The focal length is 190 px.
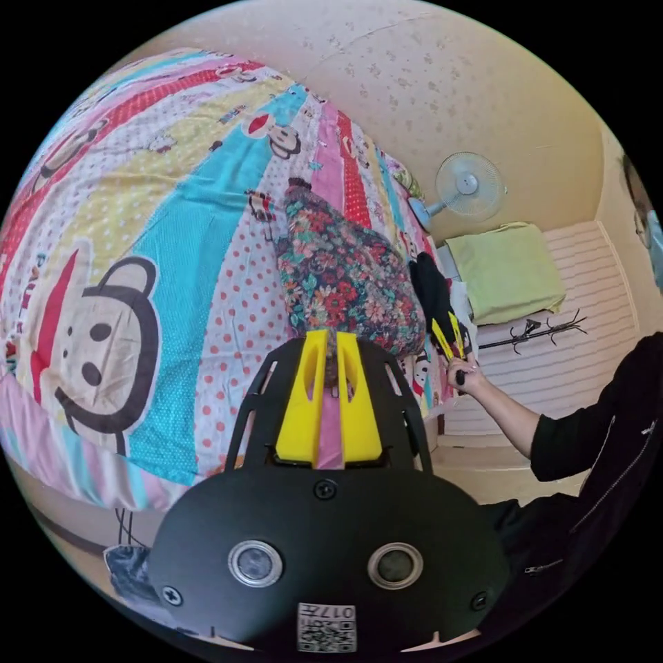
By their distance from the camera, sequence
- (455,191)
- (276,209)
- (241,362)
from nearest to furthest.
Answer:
(241,362), (276,209), (455,191)

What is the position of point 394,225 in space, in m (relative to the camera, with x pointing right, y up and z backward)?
(0.225, 0.432, -0.652)

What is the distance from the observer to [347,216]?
1.434 ft

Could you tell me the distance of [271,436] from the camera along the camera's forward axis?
0.065 meters

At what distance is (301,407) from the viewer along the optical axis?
0.251 ft

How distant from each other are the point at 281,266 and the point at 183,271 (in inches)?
5.13

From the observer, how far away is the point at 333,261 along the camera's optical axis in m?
0.244

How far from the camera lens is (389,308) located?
0.921 ft

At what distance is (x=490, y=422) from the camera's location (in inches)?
73.43

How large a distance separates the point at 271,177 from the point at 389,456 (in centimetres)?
44.1

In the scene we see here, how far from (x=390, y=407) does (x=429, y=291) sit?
1.863 ft

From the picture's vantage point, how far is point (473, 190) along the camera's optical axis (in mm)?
713

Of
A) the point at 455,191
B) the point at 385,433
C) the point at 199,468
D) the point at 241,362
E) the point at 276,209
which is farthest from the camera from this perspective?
the point at 455,191

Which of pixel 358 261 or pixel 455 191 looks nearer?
pixel 358 261

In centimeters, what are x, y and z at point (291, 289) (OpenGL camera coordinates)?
(-5.6, 6.4, -24.2)

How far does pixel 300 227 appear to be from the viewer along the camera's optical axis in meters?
0.232

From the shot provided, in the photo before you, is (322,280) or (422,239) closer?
(322,280)

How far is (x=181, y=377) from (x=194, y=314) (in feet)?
0.215

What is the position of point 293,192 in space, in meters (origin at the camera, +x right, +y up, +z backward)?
(-0.065, 0.224, -0.246)

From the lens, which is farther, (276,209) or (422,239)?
(422,239)

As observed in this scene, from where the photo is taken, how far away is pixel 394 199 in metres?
0.758

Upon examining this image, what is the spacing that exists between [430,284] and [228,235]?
1.850 feet

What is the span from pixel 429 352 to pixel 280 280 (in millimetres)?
519
